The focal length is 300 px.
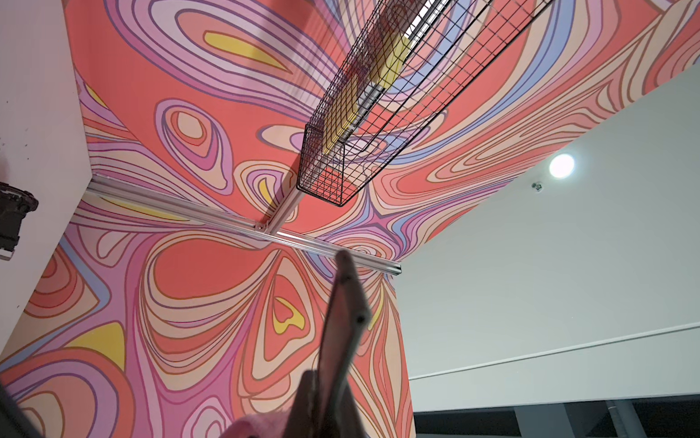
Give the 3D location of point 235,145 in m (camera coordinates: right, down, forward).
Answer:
(-0.254, -0.151, 0.637)

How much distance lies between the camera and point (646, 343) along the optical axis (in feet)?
4.53

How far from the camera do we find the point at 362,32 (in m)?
0.43

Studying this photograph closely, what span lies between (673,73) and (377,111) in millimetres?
530

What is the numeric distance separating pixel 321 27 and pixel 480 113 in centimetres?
35.8

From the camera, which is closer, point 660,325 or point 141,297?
point 141,297

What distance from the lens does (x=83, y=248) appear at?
2.010 ft

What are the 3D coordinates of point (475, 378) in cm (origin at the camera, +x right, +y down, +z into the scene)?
(76.5, 93.0, 197.1)

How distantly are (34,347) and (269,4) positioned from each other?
70.4 centimetres

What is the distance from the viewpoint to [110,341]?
568 mm

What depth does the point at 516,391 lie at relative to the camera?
1.77 meters

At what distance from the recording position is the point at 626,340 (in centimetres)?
143.8

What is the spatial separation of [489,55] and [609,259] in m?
1.46

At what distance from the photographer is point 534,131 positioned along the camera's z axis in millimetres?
689

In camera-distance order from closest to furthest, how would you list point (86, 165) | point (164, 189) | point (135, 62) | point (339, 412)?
point (339, 412) → point (135, 62) → point (86, 165) → point (164, 189)

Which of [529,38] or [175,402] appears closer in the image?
[529,38]

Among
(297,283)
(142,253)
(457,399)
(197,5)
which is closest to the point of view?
(197,5)

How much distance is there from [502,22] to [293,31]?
32.2 cm

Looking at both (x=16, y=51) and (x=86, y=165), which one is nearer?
(x=16, y=51)

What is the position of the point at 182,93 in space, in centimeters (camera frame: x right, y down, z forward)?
(-31.3, -21.8, 52.9)

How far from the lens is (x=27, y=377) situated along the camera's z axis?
48.1 centimetres

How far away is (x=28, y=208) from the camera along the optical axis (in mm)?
313

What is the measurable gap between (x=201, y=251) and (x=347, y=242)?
447 millimetres
